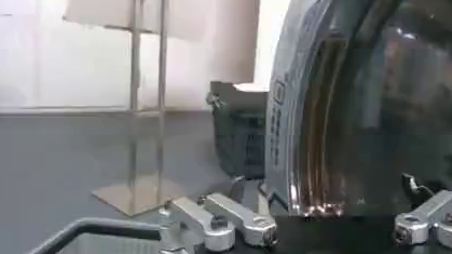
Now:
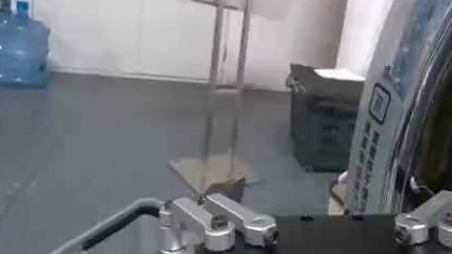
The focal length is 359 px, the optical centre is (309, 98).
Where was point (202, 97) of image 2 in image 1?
[119, 125]
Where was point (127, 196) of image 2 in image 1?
[51, 230]
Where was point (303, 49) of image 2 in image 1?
[221, 66]
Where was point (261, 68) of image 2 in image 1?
[179, 89]
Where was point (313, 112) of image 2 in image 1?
[236, 125]
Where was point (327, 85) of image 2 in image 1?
[247, 98]
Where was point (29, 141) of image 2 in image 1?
out of view
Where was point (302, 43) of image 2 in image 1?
[220, 61]
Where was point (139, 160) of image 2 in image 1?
[58, 194]
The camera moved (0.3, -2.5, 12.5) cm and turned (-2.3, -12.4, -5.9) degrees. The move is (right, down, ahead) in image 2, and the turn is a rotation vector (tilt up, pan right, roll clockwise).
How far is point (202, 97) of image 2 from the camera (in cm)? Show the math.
In image 1: (119, 125)
Lens distortion: small
Without the rotation = (119, 125) rotated by (2.3, 12.4, 5.9) degrees = (209, 95)
Disparity in x = 209 - 202 = 7 px, too small to triangulate
Depth: about 264.1 cm
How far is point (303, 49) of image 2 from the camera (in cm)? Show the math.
In image 1: (221, 66)
Lens distortion: small
Without the rotation = (221, 66) rotated by (2.3, 12.4, 5.9) degrees = (304, 48)
Disparity in x = 304 - 303 = 1 px, too small to triangulate
Depth: about 307.3 cm
